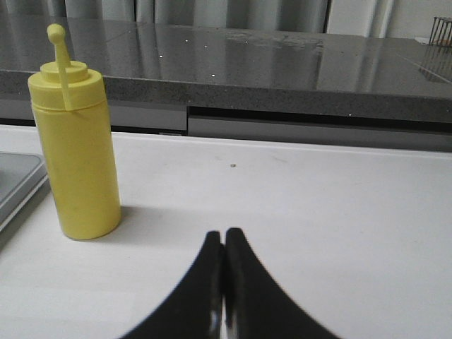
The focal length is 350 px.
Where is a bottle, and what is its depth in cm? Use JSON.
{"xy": [76, 152], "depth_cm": 30.9}
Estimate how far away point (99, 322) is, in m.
0.280
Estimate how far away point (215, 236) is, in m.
0.107
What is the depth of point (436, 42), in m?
0.988
